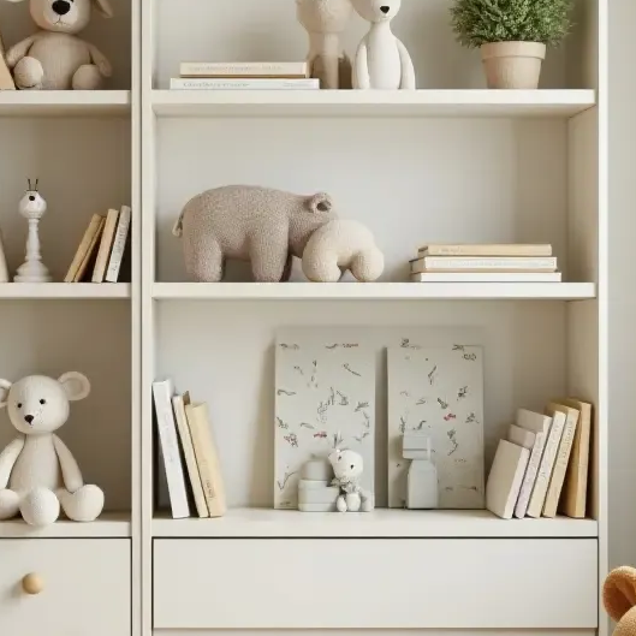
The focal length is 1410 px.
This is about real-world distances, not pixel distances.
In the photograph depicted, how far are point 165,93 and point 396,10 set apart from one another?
53 centimetres

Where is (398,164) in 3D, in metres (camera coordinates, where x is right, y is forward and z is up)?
(0.18, 3.27, 0.35)

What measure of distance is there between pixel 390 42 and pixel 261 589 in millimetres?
1200

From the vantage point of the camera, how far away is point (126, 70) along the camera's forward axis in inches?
128

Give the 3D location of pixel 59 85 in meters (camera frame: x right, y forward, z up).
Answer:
(-0.57, 3.08, 0.51)

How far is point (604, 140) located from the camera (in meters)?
3.04

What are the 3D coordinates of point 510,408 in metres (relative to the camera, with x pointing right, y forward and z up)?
(0.44, 3.29, -0.21)

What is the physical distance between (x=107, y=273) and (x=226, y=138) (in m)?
0.47

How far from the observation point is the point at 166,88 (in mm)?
3238

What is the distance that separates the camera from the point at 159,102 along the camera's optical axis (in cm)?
299

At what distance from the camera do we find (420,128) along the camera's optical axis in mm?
3265

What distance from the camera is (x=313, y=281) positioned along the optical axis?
9.94 feet

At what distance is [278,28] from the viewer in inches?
128

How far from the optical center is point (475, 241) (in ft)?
10.7

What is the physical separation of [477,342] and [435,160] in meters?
0.43

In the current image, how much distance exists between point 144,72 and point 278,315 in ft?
2.10

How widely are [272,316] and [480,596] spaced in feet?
2.57

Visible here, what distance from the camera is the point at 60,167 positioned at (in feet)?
10.6
